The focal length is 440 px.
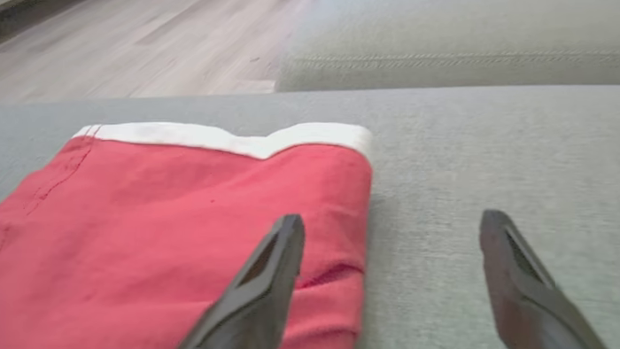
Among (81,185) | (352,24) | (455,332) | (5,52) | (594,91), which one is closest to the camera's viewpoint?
(455,332)

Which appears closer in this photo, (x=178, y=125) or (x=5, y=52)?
(x=178, y=125)

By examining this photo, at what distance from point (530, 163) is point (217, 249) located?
16.6cm

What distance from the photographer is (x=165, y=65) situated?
1.518 meters

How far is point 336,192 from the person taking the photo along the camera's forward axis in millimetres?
178

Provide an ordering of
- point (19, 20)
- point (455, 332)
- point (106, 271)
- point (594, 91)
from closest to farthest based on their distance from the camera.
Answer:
point (455, 332) < point (106, 271) < point (594, 91) < point (19, 20)

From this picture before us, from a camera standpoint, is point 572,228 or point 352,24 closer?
point 572,228

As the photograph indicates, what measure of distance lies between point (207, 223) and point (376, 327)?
0.079 metres

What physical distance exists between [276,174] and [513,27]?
1.249ft

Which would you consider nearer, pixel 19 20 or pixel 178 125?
pixel 178 125

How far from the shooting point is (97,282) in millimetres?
172

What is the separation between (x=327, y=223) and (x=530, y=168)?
0.124 metres

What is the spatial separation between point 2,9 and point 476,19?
2.639 metres

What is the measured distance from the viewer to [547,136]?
0.242 m

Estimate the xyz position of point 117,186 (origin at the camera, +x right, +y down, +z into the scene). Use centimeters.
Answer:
(-8.5, 0.6, 21.3)

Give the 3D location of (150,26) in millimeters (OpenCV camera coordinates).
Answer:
(-631, -595, 1902)

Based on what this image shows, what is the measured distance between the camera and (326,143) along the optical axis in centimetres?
20.0

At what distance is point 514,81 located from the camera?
0.440m

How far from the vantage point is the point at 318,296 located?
0.493 ft

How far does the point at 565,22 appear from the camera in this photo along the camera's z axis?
0.431 metres

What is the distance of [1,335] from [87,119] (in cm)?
27.3

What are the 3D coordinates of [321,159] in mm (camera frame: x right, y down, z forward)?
(5, -6, 190)

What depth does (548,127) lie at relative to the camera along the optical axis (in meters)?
0.252
